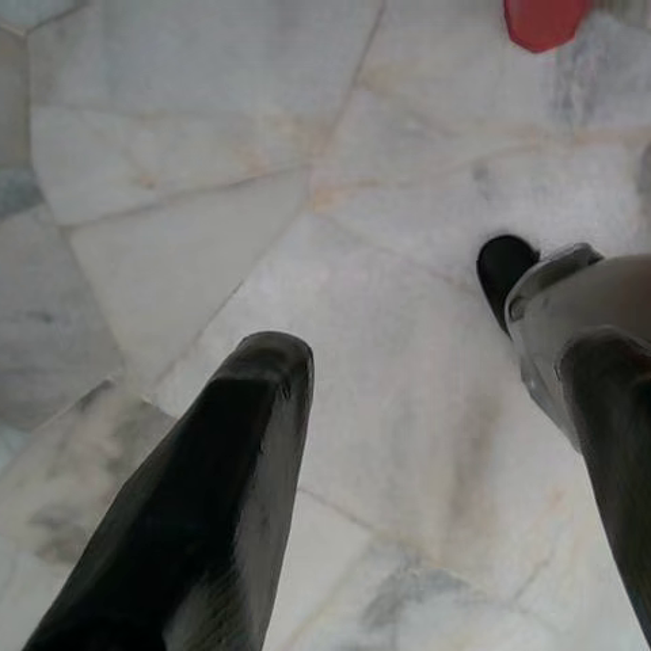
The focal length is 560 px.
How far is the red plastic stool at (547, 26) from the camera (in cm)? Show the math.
Real span ≈ 7.1 cm
Endpoints: (507, 26), (578, 26)
Span in the image = 578 − 507 = 71 px
Depth = focal length × real span ÷ span in the image = 560 × 7.1 ÷ 71 = 56.0 cm
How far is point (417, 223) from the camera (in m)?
0.617
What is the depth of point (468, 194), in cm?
60.7
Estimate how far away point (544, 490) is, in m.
0.631
